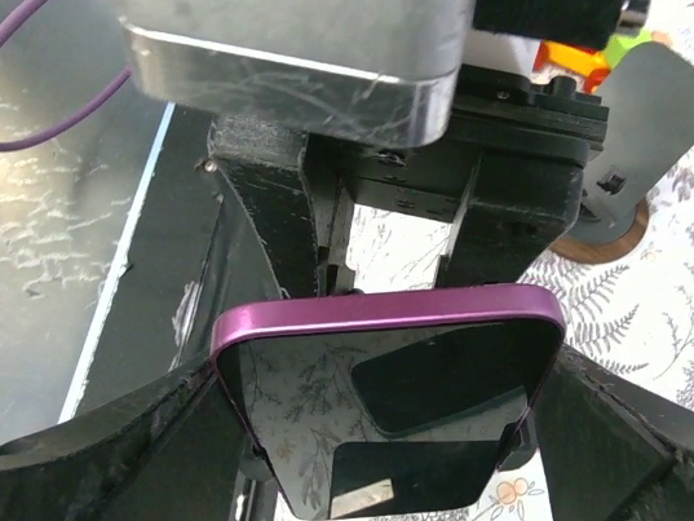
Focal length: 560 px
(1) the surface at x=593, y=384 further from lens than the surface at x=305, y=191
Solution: no
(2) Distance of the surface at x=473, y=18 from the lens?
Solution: Looking through the camera, the surface at x=473, y=18 is about 6.4 centimetres away.
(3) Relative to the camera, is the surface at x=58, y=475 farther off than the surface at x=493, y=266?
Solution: no
